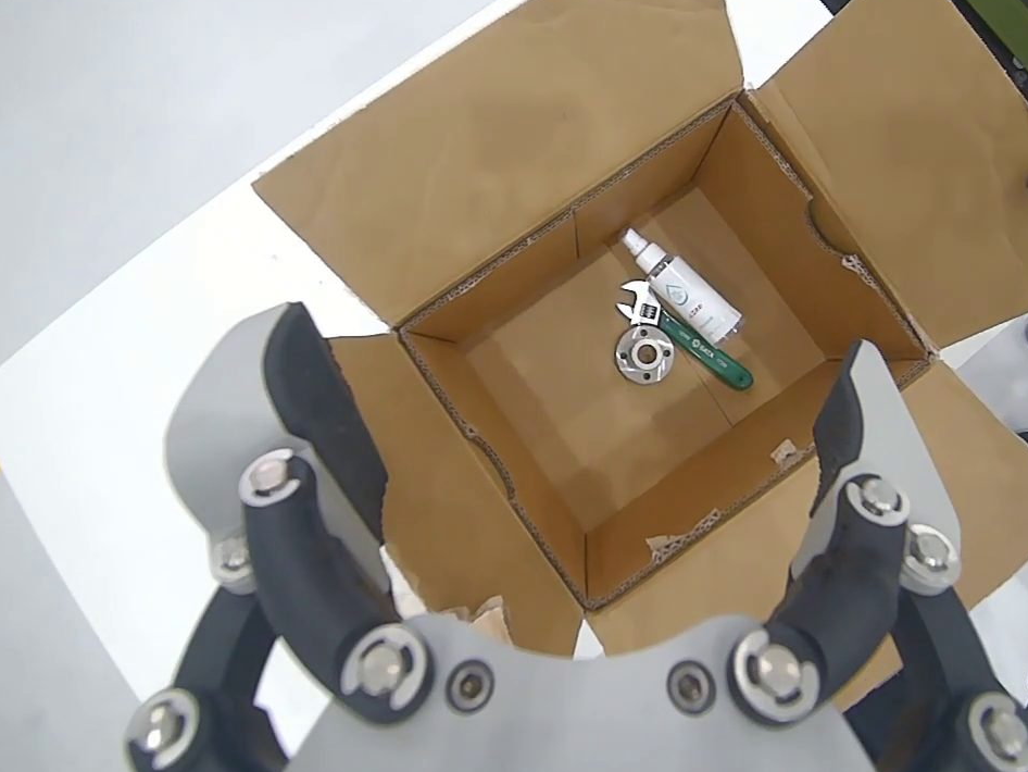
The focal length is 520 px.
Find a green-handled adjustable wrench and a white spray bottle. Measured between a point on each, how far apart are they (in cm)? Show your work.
Green-handled adjustable wrench: pixel (646, 313), depth ≈ 51.4 cm
White spray bottle: pixel (689, 297), depth ≈ 48.7 cm
Offset across the image ≈ 4.1 cm
Depth offset = 51.4 - 48.7 = 2.7 cm
Total distance = sqrt(offset across the image^2 + depth offset^2) = sqrt(4.1^2 + 2.7^2) = 4.9 cm
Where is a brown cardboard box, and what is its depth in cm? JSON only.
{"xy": [853, 197], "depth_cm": 35.4}
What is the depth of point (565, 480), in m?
0.505
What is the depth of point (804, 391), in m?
0.471
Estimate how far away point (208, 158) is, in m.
1.187
